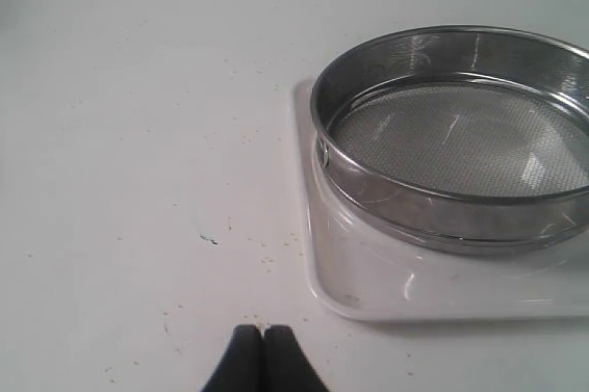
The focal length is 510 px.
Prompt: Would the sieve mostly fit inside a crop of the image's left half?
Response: no

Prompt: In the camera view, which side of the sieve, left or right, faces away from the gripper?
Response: right

